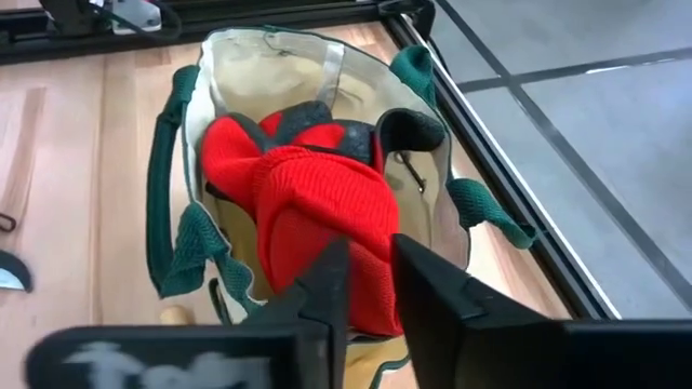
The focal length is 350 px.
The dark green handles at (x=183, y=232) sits 14 centimetres from the camera.
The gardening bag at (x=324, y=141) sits 17 centimetres from the camera.
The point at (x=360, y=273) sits 11 centimetres from the camera.
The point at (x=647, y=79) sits 187 centimetres from the camera.
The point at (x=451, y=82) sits 39 centimetres from the camera.
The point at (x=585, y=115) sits 168 centimetres from the camera.
